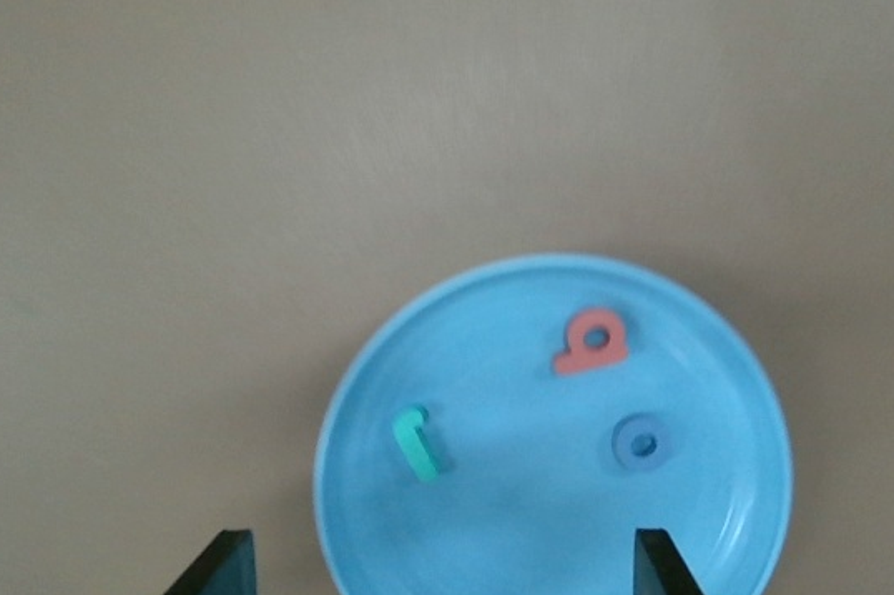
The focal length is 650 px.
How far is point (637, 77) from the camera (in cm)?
27.5
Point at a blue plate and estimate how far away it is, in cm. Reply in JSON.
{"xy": [476, 540], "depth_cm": 28.9}
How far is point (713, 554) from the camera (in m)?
0.28
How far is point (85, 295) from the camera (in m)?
0.28
